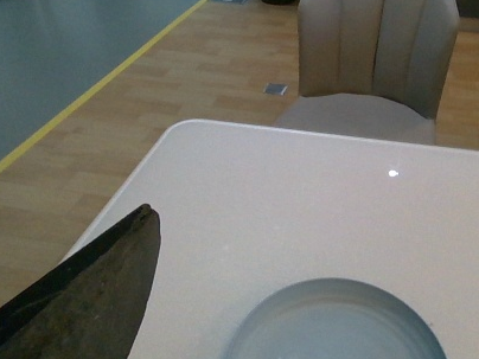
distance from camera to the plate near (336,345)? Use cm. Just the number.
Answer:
45.4
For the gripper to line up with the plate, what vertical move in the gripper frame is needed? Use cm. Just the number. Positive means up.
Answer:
-34.1
